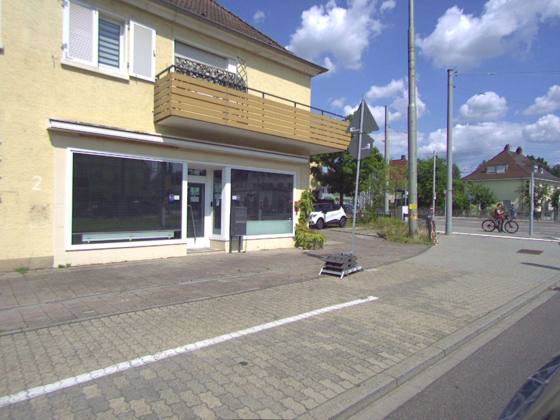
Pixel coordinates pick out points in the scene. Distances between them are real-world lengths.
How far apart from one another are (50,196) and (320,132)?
7.99 m

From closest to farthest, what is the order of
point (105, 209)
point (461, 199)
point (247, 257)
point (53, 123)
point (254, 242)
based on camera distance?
1. point (53, 123)
2. point (105, 209)
3. point (247, 257)
4. point (254, 242)
5. point (461, 199)

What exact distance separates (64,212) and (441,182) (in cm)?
6162

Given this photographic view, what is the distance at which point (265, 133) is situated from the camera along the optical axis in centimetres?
1018

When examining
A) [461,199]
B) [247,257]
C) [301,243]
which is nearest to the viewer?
[247,257]

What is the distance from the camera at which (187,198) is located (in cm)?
947

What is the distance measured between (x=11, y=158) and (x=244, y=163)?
5.96 meters

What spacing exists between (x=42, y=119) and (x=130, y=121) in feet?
6.11

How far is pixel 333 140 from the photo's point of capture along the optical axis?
39.9 feet

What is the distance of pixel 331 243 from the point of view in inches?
544

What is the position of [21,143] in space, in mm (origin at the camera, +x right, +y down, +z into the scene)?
(-5334, -1314, 6859)

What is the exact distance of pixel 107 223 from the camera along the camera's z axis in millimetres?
8082

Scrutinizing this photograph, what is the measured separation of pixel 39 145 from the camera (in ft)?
23.2

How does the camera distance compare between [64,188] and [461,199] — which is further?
[461,199]

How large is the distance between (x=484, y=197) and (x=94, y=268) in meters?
59.4

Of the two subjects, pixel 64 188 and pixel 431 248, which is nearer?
pixel 64 188

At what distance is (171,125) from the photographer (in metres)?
9.08

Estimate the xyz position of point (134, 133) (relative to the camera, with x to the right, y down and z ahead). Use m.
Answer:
(-3.51, -1.77, 8.15)

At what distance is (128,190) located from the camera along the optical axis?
27.7 feet

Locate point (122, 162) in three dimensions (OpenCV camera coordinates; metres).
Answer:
(-3.85, -1.11, 8.29)

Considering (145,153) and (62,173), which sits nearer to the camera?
(62,173)

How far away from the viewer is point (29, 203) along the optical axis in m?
6.97

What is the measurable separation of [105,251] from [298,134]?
7.38 meters
